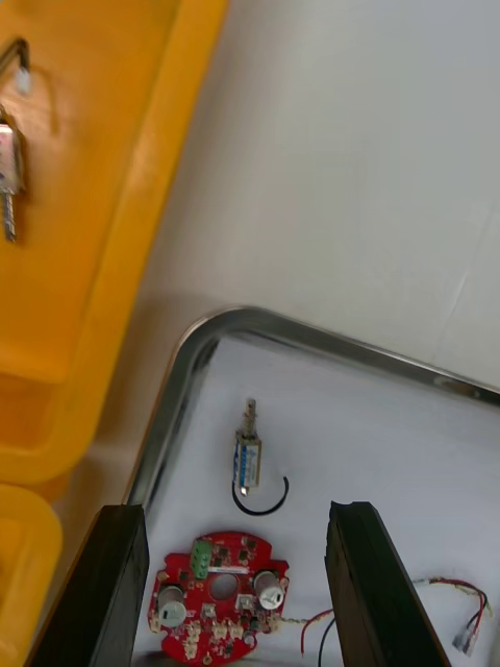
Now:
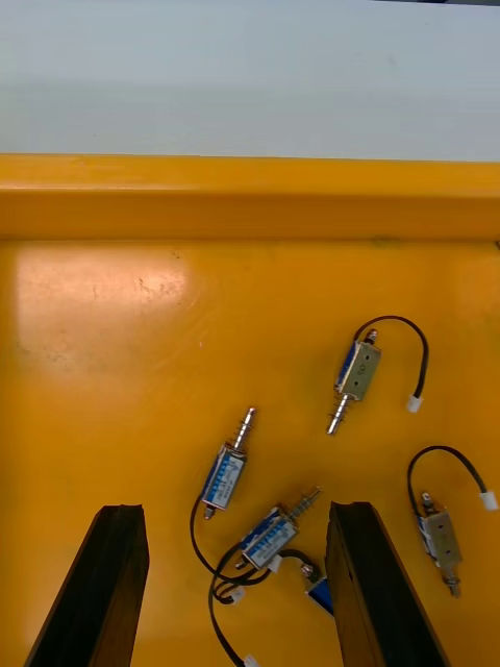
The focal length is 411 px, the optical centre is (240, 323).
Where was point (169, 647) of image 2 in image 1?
out of view
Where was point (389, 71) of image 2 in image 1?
out of view
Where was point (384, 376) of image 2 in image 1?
out of view
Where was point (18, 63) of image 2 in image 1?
out of view
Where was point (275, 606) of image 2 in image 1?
out of view
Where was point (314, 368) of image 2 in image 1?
out of view
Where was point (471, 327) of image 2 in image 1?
out of view
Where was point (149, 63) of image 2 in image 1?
out of view
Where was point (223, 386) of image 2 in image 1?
out of view
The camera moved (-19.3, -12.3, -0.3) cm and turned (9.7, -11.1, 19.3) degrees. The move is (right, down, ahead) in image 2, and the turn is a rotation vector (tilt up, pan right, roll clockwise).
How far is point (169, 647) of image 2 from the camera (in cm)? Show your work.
Same point in image 1: out of view, so can't triangulate
Depth by eye ≈ 22.1 cm
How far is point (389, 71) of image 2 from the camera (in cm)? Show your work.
Same point in image 1: out of view, so can't triangulate
Depth by eye ≈ 24.2 cm
